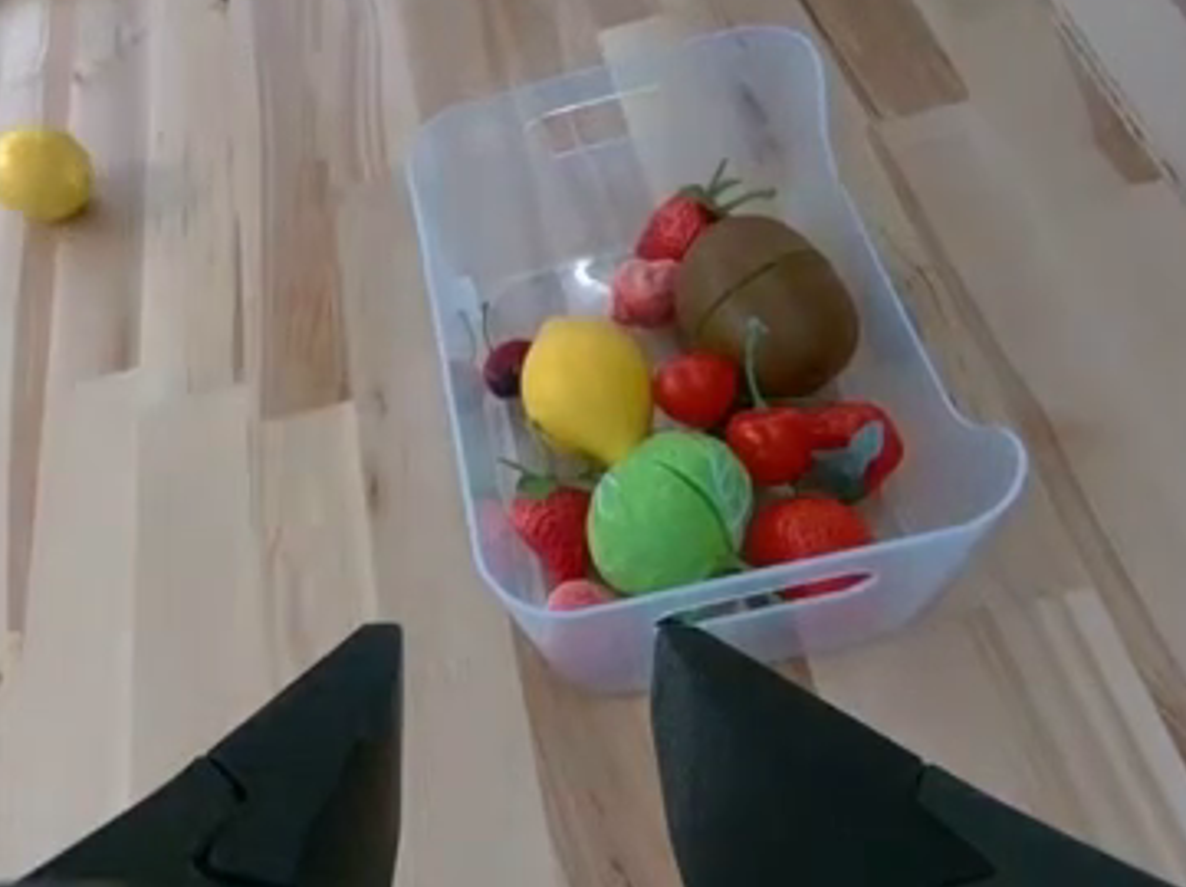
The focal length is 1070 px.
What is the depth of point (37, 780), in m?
0.358
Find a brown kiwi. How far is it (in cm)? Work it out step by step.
Position in the image: (753, 274)
Opposite edges: (687, 253), (850, 357)
Span in pixels = √((850 - 687)² + (357 - 253)²) = 193 px
Real span ≈ 6.3 cm
Distance from the camera = focal length · real span / span in pixels = 1070 · 6.3 / 193 = 34.9 cm
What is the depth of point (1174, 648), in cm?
30.0
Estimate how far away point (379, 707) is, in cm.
8.6
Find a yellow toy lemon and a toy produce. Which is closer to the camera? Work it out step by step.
Yellow toy lemon: at (37, 169), depth ≈ 47.5 cm
Toy produce: at (675, 491), depth ≈ 30.3 cm
Compare the depths: 30.3 < 47.5
Closer to the camera: toy produce
